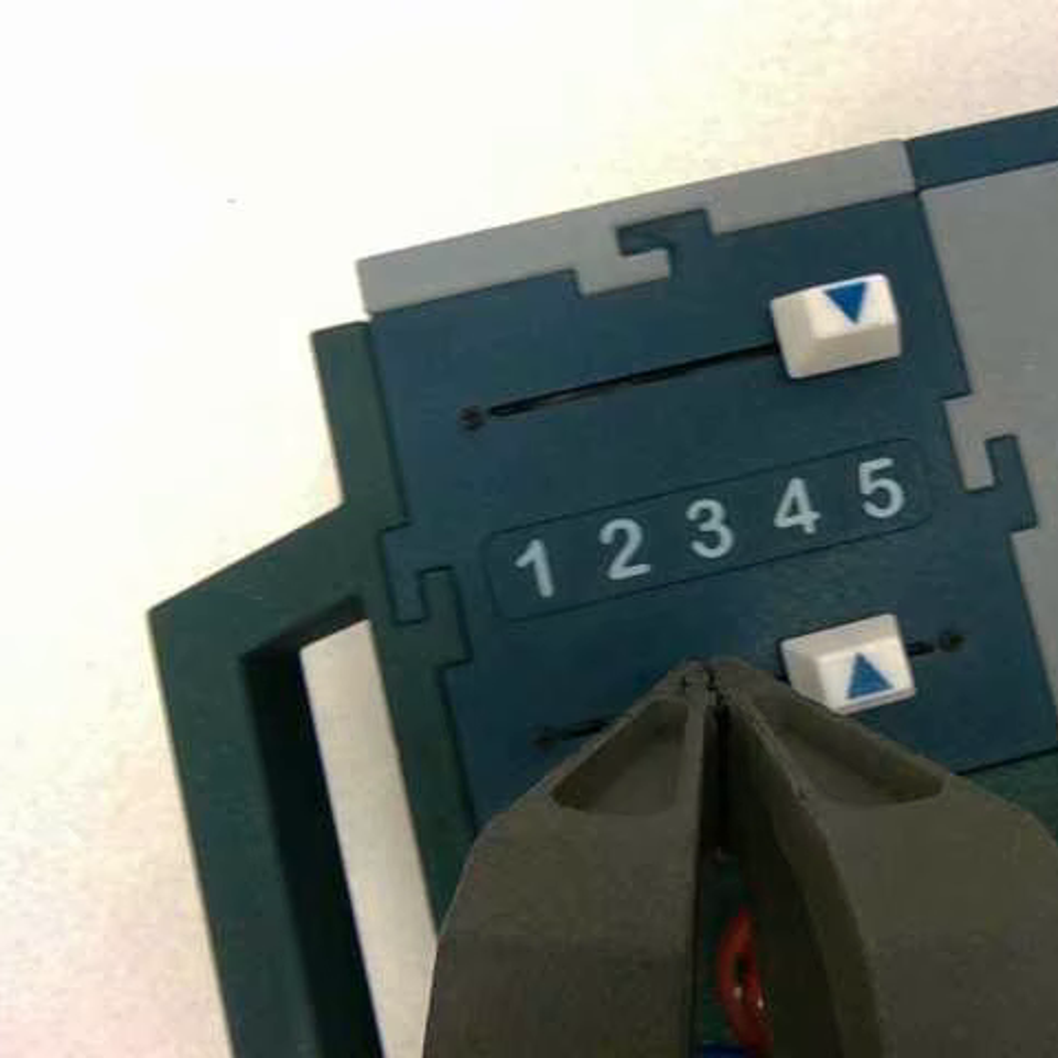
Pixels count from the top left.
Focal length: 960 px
Query: The twin white slider at column 834, row 327: how wide?
Result: 19 mm.
Query: How far does the camera sit from the bottom slider at column 847, row 668?
Result: 147 mm.
